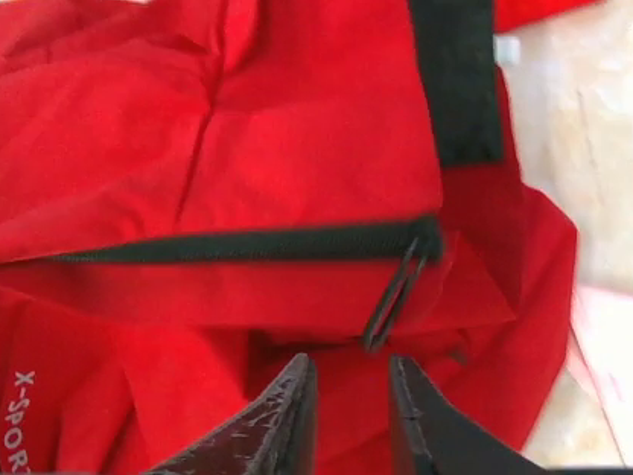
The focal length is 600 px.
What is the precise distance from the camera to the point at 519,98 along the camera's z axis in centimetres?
33.0

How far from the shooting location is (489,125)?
261 millimetres

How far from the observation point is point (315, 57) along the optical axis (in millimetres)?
230

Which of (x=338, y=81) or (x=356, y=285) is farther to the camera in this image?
(x=338, y=81)

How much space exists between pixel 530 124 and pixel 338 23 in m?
0.142

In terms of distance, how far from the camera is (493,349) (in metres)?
0.259

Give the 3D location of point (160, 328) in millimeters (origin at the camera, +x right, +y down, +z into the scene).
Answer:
(-50, 29, 195)

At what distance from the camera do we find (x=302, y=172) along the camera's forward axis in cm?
19.6

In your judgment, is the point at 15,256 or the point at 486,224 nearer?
the point at 15,256

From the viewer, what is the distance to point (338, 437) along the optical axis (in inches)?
8.29

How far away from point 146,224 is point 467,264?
12.2cm

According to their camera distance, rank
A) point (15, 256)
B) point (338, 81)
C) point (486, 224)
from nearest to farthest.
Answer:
point (15, 256)
point (338, 81)
point (486, 224)

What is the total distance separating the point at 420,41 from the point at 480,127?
0.045 meters

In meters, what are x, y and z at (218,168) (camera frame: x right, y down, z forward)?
(-0.031, -0.022, 0.200)

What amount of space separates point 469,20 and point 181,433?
0.656 feet

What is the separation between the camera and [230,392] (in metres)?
0.193

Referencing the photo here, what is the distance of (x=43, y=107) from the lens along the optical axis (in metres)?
0.232
